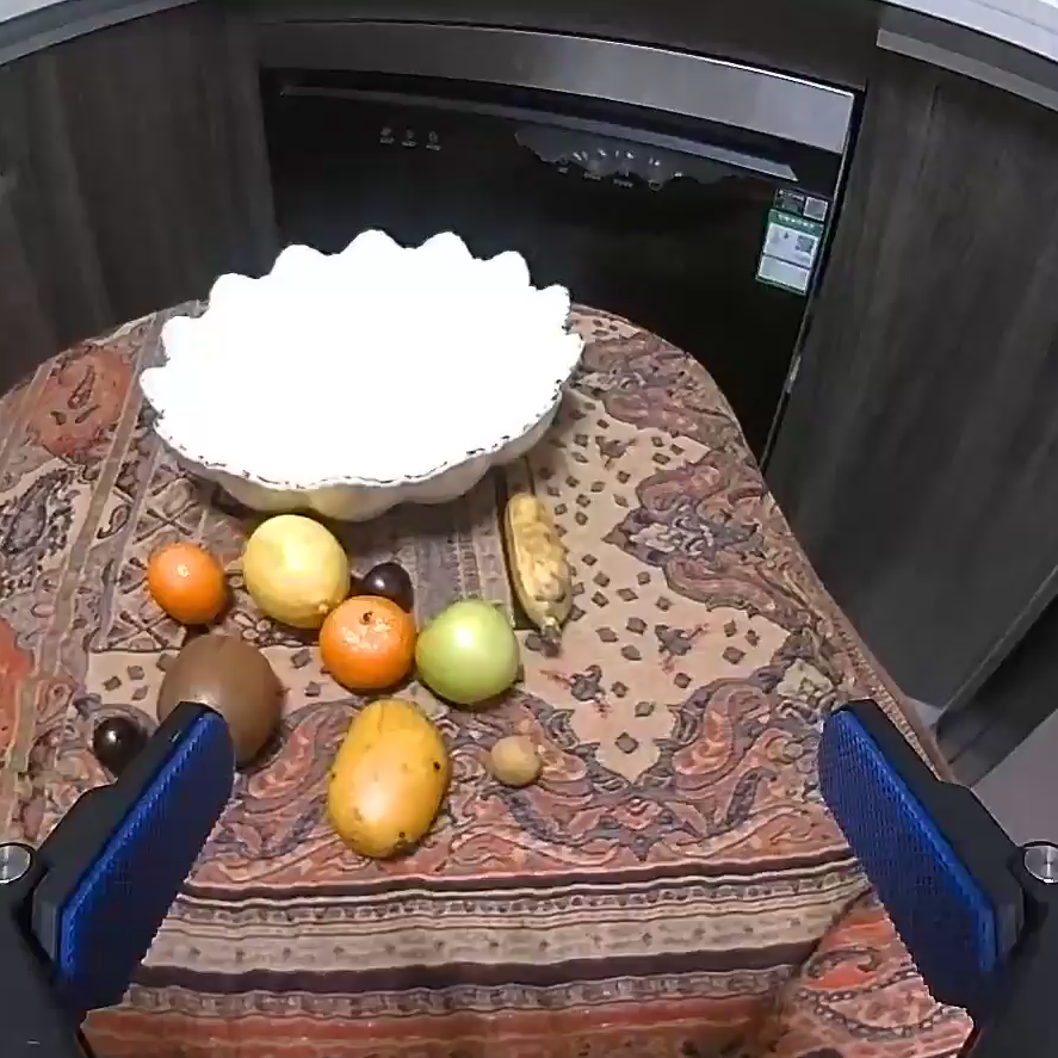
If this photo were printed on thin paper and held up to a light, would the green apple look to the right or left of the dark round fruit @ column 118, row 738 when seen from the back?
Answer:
left
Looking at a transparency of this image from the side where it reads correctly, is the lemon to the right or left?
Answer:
left
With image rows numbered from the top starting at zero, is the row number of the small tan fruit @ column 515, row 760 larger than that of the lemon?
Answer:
yes
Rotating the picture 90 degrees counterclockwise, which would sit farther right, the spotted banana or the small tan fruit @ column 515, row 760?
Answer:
the small tan fruit
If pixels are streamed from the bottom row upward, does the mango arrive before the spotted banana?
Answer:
yes
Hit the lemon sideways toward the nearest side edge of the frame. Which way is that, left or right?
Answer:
left
